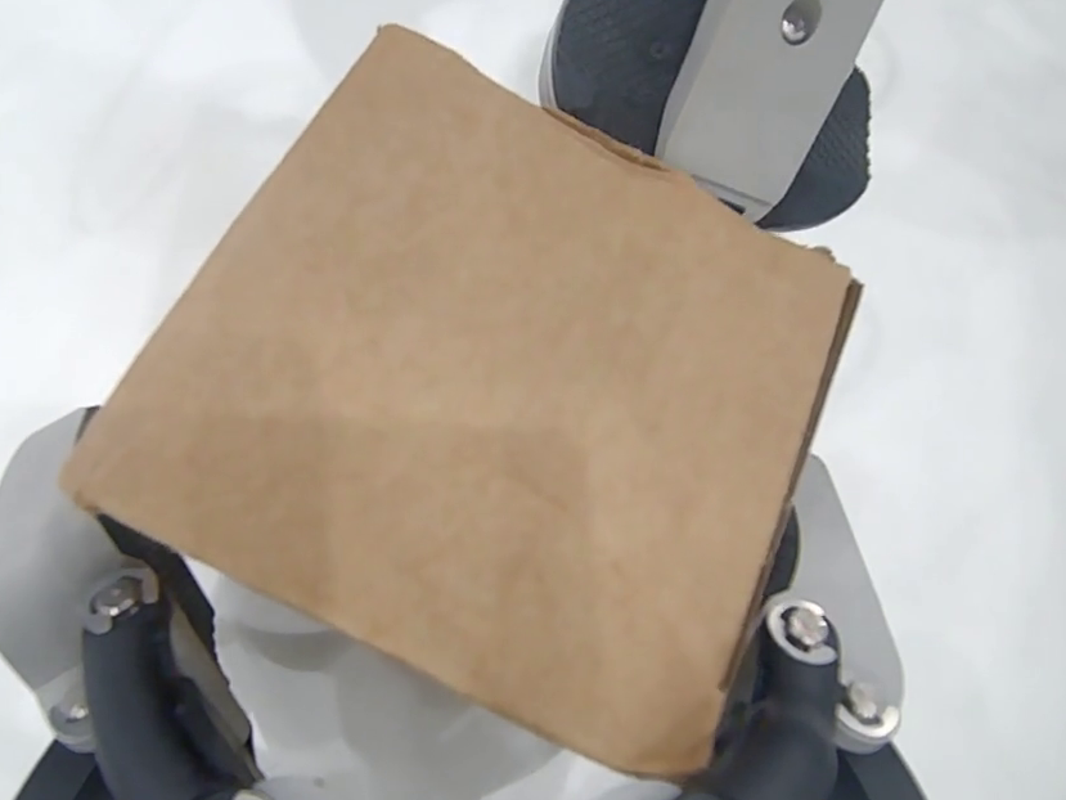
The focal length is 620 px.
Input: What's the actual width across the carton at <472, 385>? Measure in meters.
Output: Probably around 0.081 meters.
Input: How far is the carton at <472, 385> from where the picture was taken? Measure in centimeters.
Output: Looks like 7.6 centimeters.
